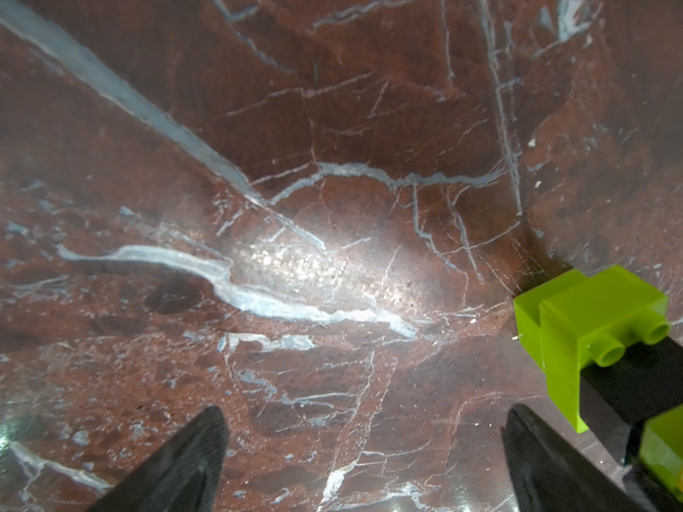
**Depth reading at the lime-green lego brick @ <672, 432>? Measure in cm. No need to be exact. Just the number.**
8

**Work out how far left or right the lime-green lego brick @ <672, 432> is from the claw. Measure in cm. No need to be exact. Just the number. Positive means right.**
8

